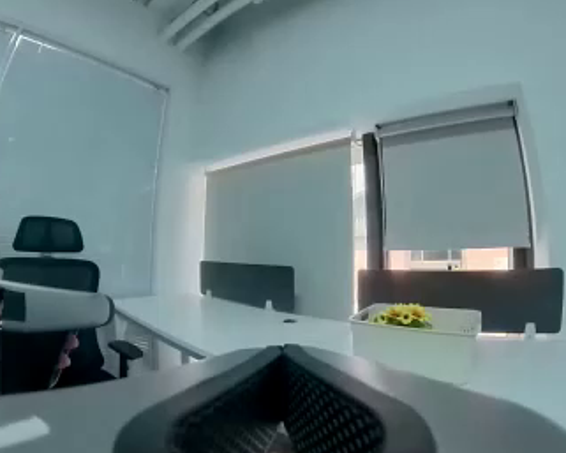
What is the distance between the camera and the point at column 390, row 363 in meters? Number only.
0.64
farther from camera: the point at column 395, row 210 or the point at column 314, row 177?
point at column 314, row 177
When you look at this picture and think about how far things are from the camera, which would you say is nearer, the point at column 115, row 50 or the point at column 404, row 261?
point at column 404, row 261
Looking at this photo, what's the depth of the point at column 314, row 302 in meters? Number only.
1.46
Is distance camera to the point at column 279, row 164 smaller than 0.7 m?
nope
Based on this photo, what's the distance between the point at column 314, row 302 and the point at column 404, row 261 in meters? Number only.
0.54
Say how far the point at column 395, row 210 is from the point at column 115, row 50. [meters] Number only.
2.20
